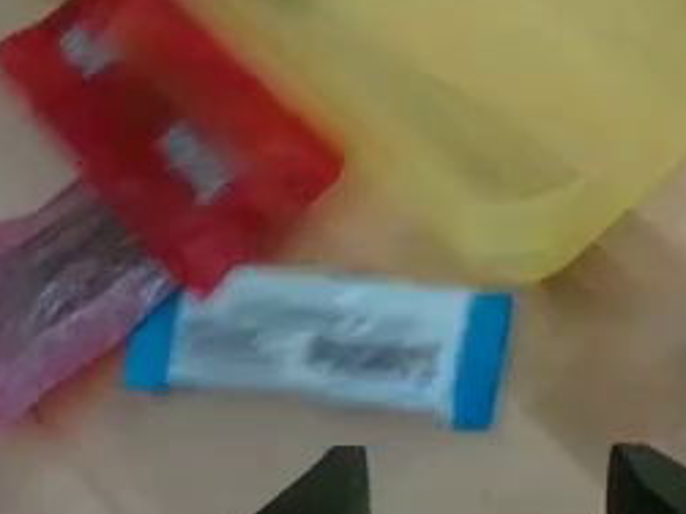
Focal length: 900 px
To crop the red packet located at (209, 168) out of the photo while keeping the pink packet located at (23, 304), which edge should you trim from: top or bottom?
=> top
To start with the rightmost of the two items in the image, which should the arm pick up, the pink packet located at (23, 304) or the red packet located at (209, 168)?
=> the red packet
If I want a cropped picture showing the pink packet located at (23, 304) without the red packet located at (209, 168), should I cut from the right or left side?
=> right
Is the yellow bin located at (550, 4) more or less of a hazard to an arm working on the left side of the view than to one on the right?
=> less
